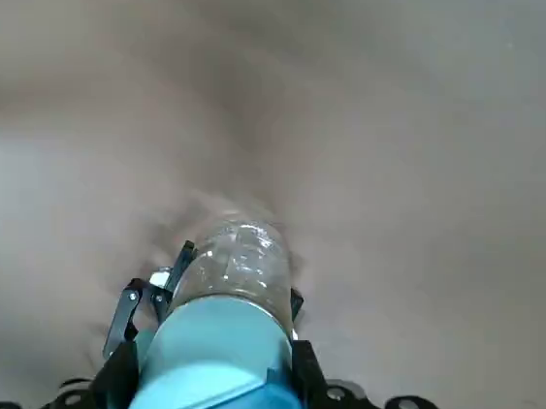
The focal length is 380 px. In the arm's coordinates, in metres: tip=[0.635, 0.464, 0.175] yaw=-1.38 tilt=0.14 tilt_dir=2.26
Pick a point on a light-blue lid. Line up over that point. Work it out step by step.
Light-blue lid: at (215, 375)
Where the gripper would land: (216, 353)
Gap right in the picture ≈ 0.006 m
Gap up in the picture ≈ 0.012 m, ignoring height (the point only appears below the landing spot because of the viewpoint)
Picture right, in the arm's axes = (cos(yaw), sin(yaw)) = (cos(-1.38), sin(-1.38)) = (0.190, -0.982)
Picture up, in the arm's axes = (-sin(yaw), cos(yaw)) = (0.982, 0.190)
Move = gap right * picture right + gap up * picture up = 0.006 * (0.190, -0.982) + 0.012 * (0.982, 0.190) = (0.013, -0.004) m
Target = tip + move = (0.635, 0.464) + (0.013, -0.004) = (0.648, 0.460) m
Distance to move = sqrt(0.013^2 + (-0.004)^2) = 0.014 m
Lined up before the move (within 0.02 m)? 0.014 < 0.02, so yes
